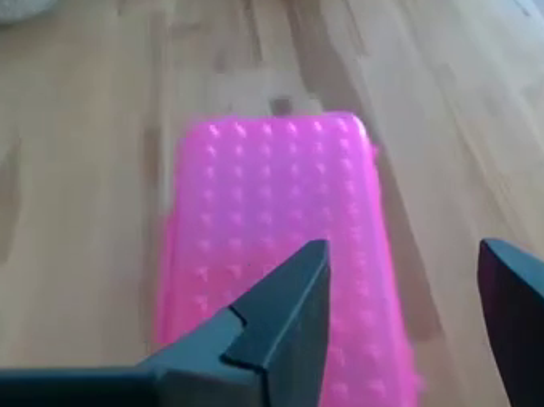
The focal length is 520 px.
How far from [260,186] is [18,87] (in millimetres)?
266

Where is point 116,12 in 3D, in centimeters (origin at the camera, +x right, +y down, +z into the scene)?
(-14.9, -18.8, 52.9)

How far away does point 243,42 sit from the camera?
0.50 metres

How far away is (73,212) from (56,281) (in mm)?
53

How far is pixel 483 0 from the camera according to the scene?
0.54 meters

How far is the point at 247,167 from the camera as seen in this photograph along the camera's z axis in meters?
0.33

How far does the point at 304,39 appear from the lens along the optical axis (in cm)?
50.1

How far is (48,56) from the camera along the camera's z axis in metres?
0.49

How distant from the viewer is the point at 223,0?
539mm

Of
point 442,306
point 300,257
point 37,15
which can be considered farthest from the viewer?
point 37,15

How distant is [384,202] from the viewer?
38.7 centimetres

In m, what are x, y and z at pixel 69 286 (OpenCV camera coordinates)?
(-0.125, 0.052, 0.359)

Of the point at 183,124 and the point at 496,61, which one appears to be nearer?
the point at 183,124

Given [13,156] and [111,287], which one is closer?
[111,287]

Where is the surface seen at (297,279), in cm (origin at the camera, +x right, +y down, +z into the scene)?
(0.4, 1.2, 8.6)

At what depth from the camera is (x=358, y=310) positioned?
270mm

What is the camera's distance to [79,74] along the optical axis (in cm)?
47.6

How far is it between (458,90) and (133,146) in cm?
28.3

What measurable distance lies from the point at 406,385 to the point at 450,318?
9.6 centimetres

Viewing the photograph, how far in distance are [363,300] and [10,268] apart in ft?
0.77

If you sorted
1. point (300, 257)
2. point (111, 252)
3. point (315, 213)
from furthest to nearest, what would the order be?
point (111, 252) > point (315, 213) > point (300, 257)

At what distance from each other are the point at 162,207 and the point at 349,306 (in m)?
0.17

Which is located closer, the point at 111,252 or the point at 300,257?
the point at 300,257
